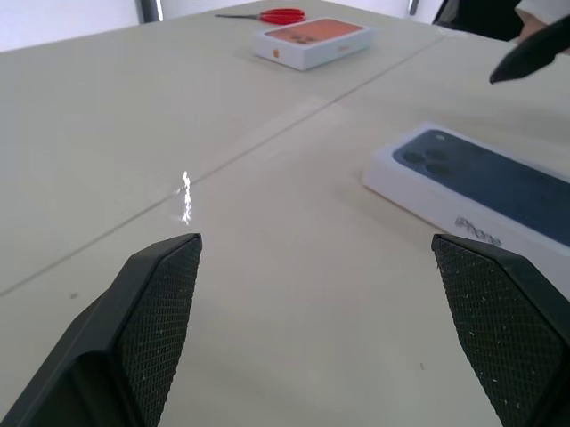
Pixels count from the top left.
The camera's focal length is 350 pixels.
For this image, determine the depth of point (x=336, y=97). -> 0.395 m
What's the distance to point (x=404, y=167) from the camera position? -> 0.246 m
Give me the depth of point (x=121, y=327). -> 0.058 m
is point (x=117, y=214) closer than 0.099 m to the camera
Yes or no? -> no
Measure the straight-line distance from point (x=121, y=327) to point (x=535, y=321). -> 0.072 m
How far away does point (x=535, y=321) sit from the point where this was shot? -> 0.062 m
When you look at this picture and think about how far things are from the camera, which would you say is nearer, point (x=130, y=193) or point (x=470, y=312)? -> point (x=470, y=312)
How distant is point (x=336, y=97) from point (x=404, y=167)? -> 0.182 m
